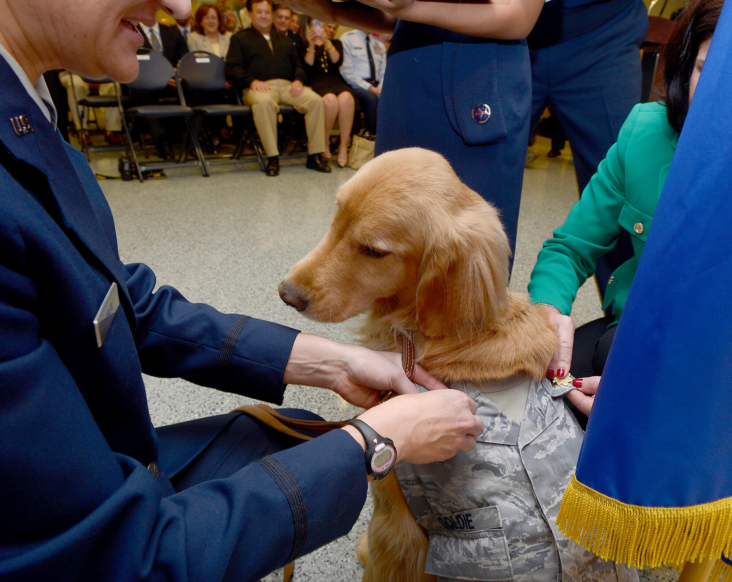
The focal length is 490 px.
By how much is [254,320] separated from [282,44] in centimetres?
562

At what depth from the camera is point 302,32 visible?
688cm

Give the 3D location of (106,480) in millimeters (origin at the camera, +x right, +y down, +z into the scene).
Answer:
(-289, 210, 549)

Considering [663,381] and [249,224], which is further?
[249,224]

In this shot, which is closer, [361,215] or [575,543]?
[575,543]

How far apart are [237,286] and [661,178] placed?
1975 millimetres

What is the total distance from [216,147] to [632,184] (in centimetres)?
599

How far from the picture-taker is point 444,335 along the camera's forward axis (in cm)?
102

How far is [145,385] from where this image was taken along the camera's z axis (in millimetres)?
1871

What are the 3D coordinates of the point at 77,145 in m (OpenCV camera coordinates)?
(-3.49, -1.76, 5.98)

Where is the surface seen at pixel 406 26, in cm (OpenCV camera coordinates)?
(11, -72, 134)

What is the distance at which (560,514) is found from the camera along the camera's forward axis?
669mm

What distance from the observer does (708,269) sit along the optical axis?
51 centimetres

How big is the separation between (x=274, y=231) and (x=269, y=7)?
3.94 m

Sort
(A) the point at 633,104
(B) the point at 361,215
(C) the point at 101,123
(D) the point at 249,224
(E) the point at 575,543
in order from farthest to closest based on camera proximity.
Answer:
(C) the point at 101,123 → (D) the point at 249,224 → (A) the point at 633,104 → (B) the point at 361,215 → (E) the point at 575,543

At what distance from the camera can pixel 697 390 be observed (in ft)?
1.75

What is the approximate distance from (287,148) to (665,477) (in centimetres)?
616

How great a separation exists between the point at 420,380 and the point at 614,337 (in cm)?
45

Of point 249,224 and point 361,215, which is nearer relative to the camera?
point 361,215

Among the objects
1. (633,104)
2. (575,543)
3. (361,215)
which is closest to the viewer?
(575,543)

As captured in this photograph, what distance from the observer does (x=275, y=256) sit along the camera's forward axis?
2.97 m

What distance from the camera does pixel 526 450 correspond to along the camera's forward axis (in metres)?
0.87

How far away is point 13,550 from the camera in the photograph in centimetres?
48
